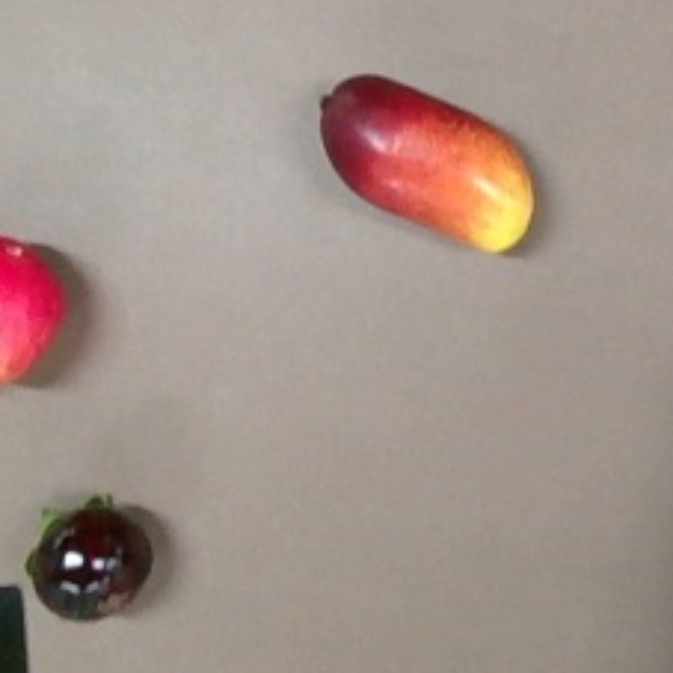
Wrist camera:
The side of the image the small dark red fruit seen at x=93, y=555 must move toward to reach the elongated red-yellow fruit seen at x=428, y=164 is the right.
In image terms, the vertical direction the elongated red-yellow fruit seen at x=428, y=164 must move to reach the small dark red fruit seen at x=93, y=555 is down.
